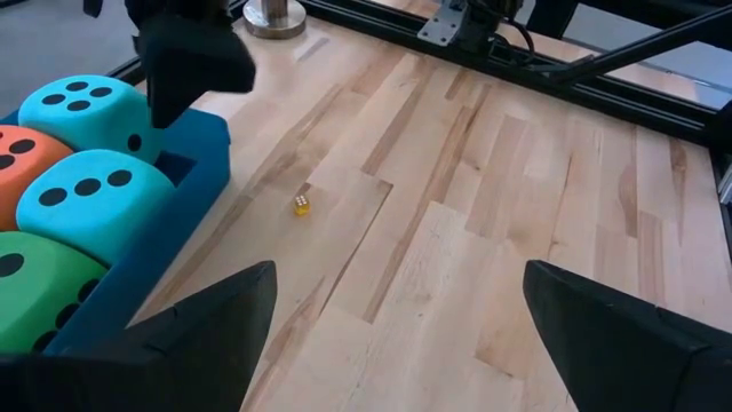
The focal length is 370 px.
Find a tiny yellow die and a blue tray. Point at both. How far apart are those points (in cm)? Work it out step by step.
Tiny yellow die: at (301, 200), depth ≈ 37.7 cm
Blue tray: at (130, 282), depth ≈ 28.0 cm
Gap across the image ≈ 13.0 cm
Depth gap = 37.7 - 28.0 = 9.7 cm
Distance = √(gap across the image² + depth gap²) = √(13.0² + 9.7²) = 16.2 cm
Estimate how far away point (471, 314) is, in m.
0.330
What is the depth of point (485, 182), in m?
0.430
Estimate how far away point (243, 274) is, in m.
0.095
